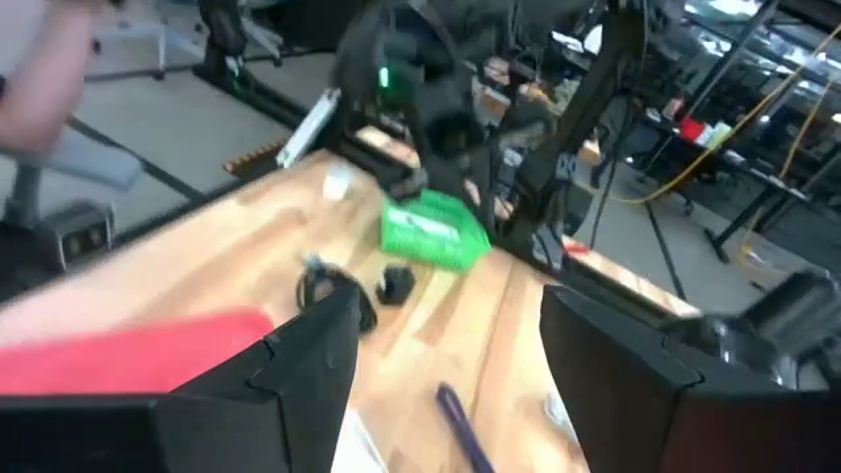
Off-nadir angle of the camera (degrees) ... 58
